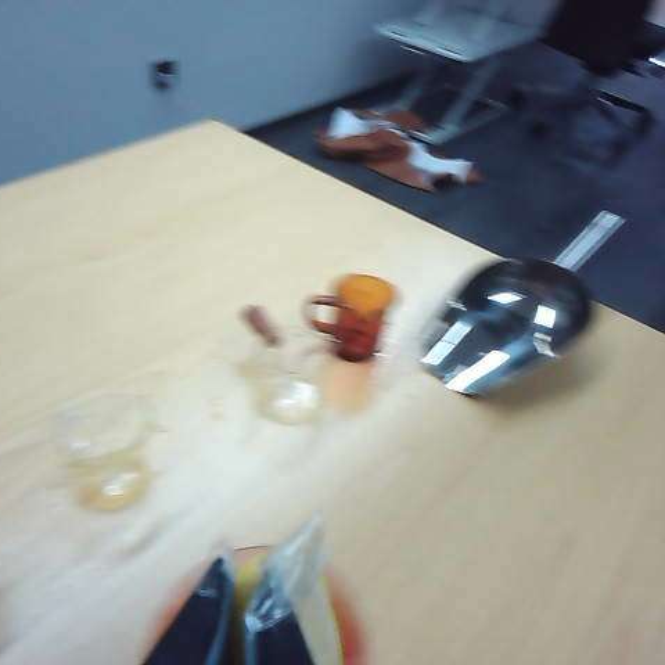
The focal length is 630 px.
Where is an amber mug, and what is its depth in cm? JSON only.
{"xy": [365, 297], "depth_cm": 56.2}
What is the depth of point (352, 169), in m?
2.57
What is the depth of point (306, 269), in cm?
67.8
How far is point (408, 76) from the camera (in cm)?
340.7
